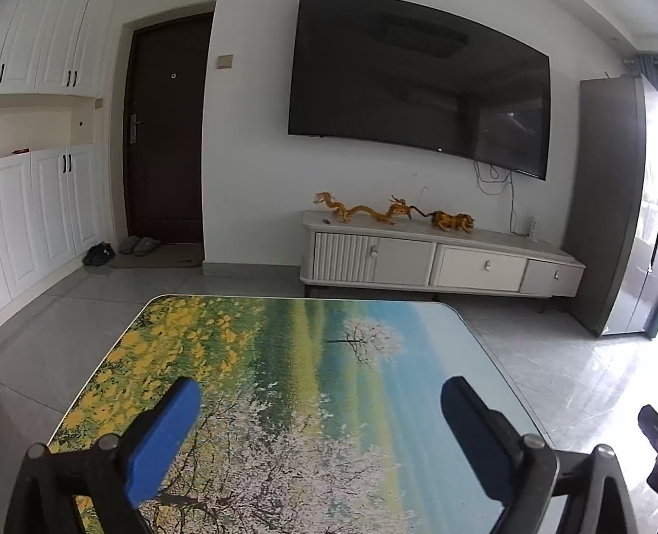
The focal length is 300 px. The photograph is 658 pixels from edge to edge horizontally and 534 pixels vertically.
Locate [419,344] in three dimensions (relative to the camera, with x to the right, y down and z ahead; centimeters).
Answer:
(14.2, 11.8, 43.9)

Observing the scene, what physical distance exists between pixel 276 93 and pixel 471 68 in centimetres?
108.5

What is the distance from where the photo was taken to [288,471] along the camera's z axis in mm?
228

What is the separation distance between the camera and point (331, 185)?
1536mm

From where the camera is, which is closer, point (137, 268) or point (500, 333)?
point (500, 333)

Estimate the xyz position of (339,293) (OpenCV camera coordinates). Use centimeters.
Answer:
(5.3, 14.0, 155.3)

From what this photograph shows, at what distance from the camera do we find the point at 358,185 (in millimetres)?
1539

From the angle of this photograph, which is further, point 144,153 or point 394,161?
point 144,153

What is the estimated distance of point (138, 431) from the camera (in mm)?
63

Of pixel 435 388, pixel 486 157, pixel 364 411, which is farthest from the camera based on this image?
pixel 486 157

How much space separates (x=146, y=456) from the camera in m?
0.058

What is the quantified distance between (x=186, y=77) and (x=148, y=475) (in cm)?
255.3

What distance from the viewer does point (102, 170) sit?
5.960ft

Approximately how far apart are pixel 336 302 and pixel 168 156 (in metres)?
2.154

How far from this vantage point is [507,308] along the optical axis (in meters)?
1.613

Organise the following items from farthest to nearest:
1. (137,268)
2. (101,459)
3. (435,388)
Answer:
(137,268) > (435,388) > (101,459)

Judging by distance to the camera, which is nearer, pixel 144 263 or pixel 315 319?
pixel 315 319

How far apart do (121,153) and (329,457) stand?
2691 millimetres

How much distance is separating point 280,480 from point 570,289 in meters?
2.116

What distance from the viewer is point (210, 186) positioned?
1547mm

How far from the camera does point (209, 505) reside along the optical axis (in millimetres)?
180

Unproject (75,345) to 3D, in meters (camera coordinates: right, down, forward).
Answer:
(-1.190, 0.338, 0.989)

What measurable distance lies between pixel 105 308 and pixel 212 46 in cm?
159.1
